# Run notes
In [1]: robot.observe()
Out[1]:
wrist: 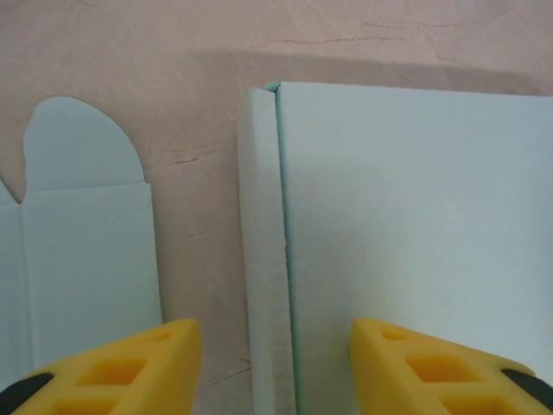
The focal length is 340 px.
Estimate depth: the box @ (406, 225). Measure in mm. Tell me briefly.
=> 109 millimeters from the camera.
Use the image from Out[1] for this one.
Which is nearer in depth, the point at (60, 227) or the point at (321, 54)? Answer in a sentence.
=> That's the point at (60, 227).
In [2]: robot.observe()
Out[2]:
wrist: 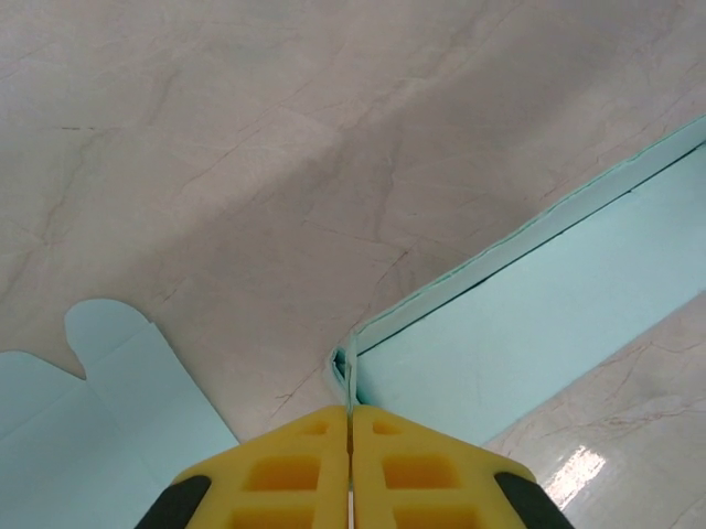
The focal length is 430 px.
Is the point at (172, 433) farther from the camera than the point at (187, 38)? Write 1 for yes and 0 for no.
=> 0
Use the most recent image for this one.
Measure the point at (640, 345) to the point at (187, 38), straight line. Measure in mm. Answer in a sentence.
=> The distance is about 320 millimeters.
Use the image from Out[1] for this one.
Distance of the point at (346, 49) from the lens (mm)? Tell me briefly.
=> Close to 148 millimeters.
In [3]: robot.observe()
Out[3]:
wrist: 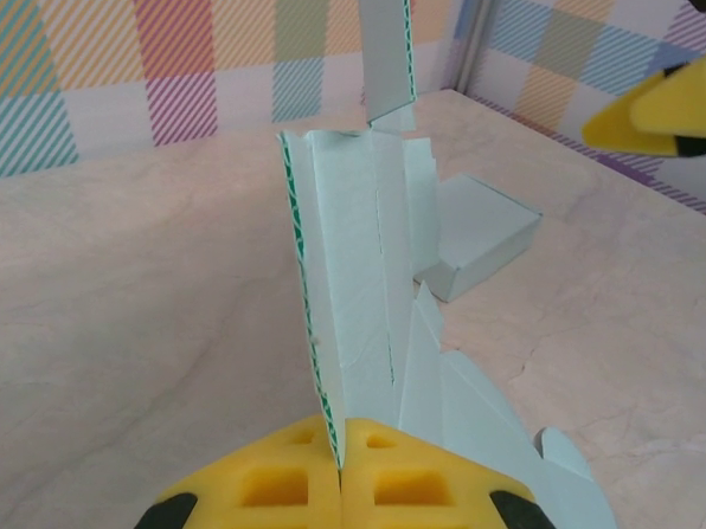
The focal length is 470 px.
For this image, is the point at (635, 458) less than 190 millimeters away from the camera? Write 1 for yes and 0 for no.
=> 0
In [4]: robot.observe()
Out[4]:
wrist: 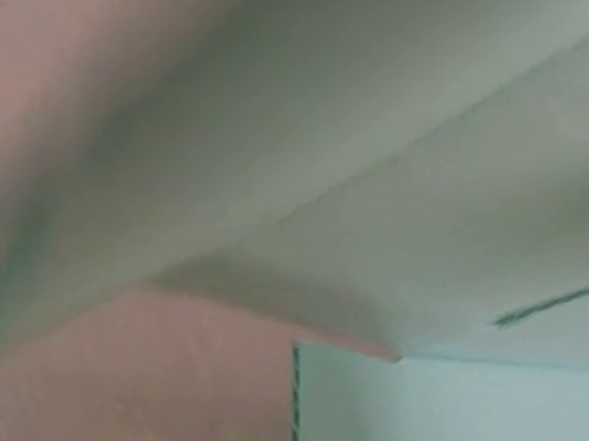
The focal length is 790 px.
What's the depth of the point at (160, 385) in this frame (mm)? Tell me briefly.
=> Close to 140 millimeters.
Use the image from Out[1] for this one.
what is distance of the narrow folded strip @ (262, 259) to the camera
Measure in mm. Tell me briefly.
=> Roughly 94 millimeters.
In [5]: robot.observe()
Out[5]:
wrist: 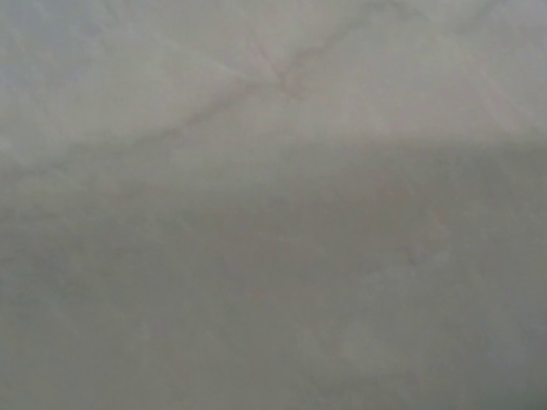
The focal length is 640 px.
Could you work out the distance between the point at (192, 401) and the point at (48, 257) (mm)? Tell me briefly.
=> 52 millimeters or so.
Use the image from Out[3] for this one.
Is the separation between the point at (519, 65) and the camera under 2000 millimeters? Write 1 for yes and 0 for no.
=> 1
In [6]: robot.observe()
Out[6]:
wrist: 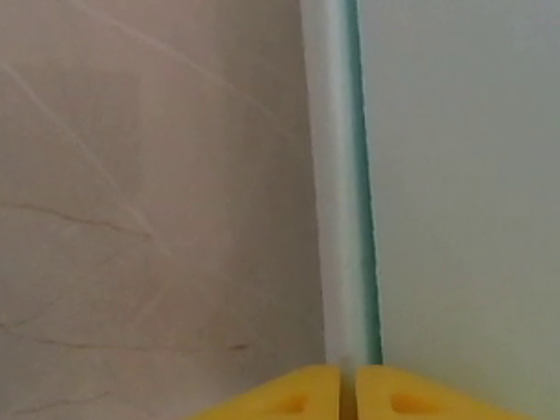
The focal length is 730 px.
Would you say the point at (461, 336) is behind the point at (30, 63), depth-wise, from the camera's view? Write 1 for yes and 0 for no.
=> 0
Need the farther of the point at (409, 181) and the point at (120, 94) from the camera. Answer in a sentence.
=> The point at (120, 94) is more distant.
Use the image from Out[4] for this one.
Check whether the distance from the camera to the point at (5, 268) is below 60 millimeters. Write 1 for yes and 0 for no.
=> 0
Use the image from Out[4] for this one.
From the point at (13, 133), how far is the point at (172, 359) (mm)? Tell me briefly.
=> About 47 millimeters, straight-line.
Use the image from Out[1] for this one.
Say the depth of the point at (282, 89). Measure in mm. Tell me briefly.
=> About 100 millimeters.
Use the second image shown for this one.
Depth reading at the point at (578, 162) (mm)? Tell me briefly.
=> Roughly 263 millimeters from the viewpoint.
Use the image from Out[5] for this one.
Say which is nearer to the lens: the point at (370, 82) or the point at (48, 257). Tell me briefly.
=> The point at (48, 257), by the look of it.
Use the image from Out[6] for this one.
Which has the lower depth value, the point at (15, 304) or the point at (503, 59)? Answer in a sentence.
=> The point at (503, 59) is the nearer one.
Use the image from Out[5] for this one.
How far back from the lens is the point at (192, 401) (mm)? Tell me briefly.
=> Approximately 163 millimeters.
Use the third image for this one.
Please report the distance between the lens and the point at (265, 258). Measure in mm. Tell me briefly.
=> Somewhere near 435 millimeters.
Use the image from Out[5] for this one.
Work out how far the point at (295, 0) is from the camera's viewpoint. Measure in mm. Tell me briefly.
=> Close to 232 millimeters.
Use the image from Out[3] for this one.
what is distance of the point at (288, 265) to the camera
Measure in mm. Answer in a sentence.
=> The depth is 432 millimeters.
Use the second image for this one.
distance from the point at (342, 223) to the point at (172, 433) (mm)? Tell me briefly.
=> Close to 136 millimeters.
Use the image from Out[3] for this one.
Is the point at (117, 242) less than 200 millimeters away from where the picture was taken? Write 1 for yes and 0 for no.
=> 0
